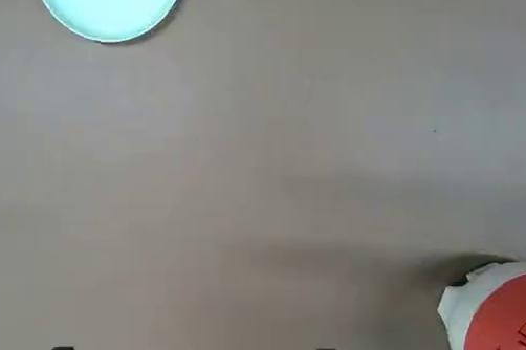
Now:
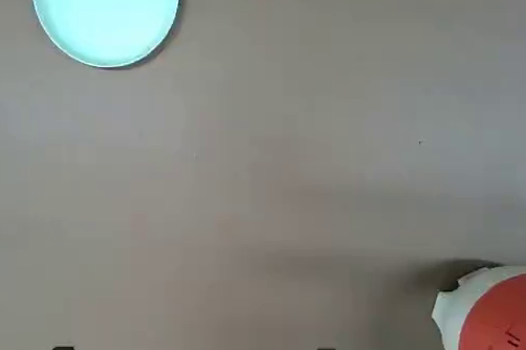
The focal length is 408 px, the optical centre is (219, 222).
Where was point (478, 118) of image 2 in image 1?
[496, 106]
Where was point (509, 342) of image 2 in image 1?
[520, 341]
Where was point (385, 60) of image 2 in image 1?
[400, 41]
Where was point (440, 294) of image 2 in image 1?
[447, 289]
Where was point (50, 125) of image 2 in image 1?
[47, 102]
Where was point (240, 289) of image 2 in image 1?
[240, 278]
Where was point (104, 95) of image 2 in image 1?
[103, 72]
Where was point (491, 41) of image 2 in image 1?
[516, 23]
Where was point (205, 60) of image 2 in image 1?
[211, 37]
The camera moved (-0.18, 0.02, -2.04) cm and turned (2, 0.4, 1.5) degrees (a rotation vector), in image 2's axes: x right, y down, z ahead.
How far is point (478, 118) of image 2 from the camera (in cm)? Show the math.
In image 1: (496, 106)
Lens distortion: small
Corrected for the turn = (496, 106) rotated by (-2, -0.4, -1.5) degrees = (486, 115)
Parallax in x = 486 − 478 = 8 px, too small to triangulate
Depth ≈ 52.9 cm
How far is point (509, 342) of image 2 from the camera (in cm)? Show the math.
In image 1: (520, 341)
Lens distortion: small
Corrected for the turn = (520, 341) rotated by (-2, -0.4, -1.5) degrees = (522, 348)
Parallax in x = 522 − 509 = 13 px
Pixels from centre = 522 − 219 = 303 px
Depth = (focal length × move right − pixels from centre × move ahead) ÷ parallax = (408 × (-0.18) − 303 × (-2.04)) ÷ 13 = (-73.44 − (-618.12)) ÷ 13 = 544.68 ÷ 13 = 41.9 cm
